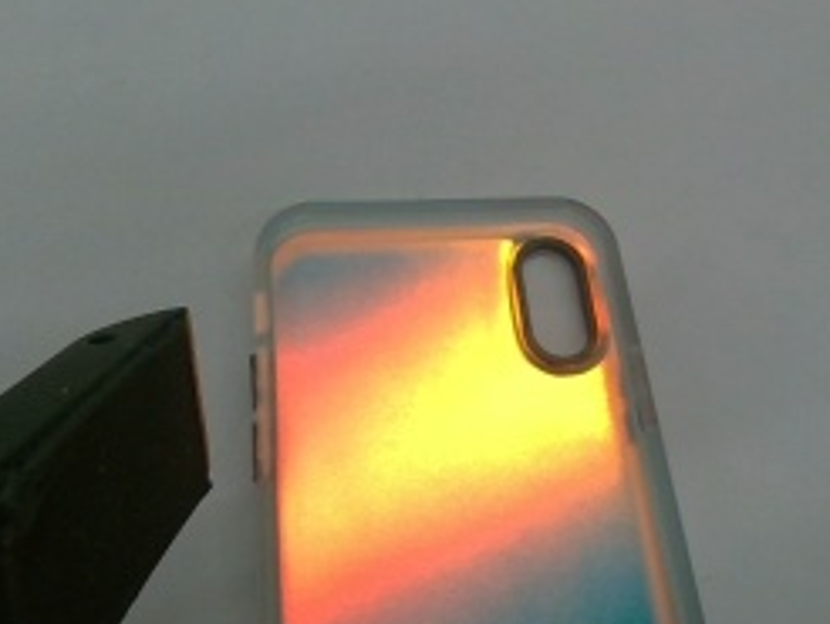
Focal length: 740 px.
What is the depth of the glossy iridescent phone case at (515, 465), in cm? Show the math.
Real size ≈ 7.9 cm
Edge pixels: (259, 472), (667, 461)
Size in pixels = sqrt((667 - 259)^2 + (472 - 461)^2) = 408 px
Depth = focal length * real size / size in pixels = 740 * 7.9 / 408 = 14.3 cm
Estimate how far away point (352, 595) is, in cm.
12.6
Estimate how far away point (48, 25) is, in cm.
16.6
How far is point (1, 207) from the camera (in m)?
0.14
